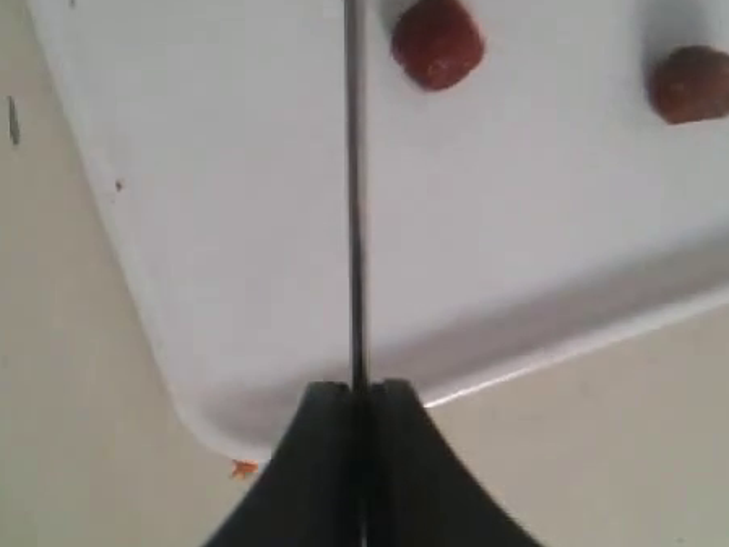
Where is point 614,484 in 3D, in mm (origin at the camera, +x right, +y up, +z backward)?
(83, -70, -275)

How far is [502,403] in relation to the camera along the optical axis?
266 mm

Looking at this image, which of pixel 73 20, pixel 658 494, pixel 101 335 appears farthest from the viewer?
pixel 658 494

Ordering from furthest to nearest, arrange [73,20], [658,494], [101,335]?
1. [658,494]
2. [101,335]
3. [73,20]

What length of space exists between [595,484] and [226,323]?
0.437 feet

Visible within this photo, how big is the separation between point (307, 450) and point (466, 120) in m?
0.167

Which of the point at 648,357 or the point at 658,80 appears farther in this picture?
the point at 648,357

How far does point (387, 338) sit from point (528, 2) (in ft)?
0.368

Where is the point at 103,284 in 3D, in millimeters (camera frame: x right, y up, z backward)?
(-80, -3, -246)

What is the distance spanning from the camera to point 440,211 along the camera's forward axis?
250mm

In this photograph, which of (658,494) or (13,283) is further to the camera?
(658,494)

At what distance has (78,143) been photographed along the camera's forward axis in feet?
0.769

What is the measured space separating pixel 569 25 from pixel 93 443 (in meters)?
0.196

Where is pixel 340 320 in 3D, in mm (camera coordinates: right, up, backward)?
(-8, -15, -254)

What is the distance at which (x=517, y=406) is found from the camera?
267mm

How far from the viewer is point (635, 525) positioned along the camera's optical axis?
0.278 metres

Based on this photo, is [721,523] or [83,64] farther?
[721,523]

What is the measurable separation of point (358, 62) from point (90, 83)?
0.260ft

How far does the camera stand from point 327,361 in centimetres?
25.6

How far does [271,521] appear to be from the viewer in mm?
82

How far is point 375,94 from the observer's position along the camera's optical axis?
0.240 m

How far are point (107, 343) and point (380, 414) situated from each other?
165 millimetres

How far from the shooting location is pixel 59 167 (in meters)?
0.238
